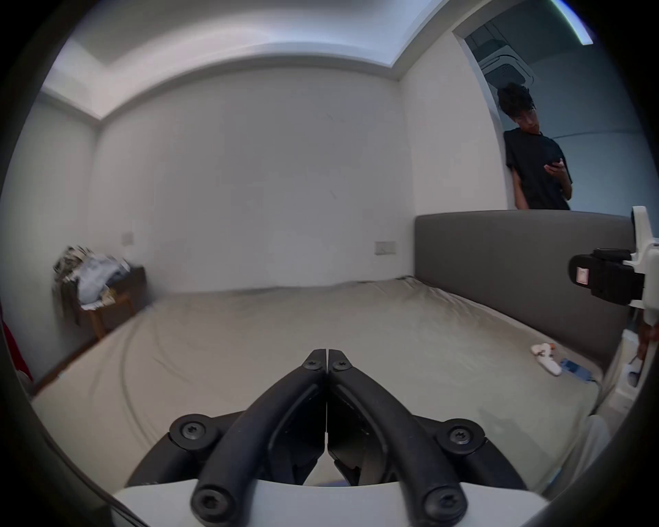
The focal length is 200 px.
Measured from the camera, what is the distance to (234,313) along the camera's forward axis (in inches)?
36.61

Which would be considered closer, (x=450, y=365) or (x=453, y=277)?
(x=450, y=365)

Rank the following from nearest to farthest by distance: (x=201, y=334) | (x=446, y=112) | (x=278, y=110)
(x=201, y=334)
(x=446, y=112)
(x=278, y=110)

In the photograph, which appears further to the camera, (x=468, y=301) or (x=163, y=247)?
(x=163, y=247)

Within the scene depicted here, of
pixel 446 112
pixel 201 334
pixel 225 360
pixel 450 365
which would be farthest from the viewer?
pixel 446 112

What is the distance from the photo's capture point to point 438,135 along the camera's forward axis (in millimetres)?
1004

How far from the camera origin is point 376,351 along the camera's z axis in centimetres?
60.3

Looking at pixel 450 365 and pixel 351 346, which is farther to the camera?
pixel 351 346

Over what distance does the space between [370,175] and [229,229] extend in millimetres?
1090

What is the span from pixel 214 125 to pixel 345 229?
131.7 centimetres

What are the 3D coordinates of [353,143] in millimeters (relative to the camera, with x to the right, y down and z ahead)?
(179, -906, 1274)

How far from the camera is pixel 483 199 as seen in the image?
0.79 metres

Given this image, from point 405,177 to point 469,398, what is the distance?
58.82 inches

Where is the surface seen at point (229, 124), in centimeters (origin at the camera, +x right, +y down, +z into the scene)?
(-75.3, -105.0, 109.0)

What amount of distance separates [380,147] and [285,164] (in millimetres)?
741

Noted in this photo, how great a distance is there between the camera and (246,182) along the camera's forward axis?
1202 millimetres

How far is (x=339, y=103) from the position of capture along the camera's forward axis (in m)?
1.20

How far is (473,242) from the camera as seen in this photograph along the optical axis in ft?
2.78

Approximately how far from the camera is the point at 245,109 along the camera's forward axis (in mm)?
1087

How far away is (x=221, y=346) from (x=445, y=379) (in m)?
0.76

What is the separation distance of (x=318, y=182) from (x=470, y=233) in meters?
1.02

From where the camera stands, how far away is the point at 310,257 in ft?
4.47

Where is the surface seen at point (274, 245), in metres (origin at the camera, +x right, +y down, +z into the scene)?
(-0.379, -0.135, 1.307)
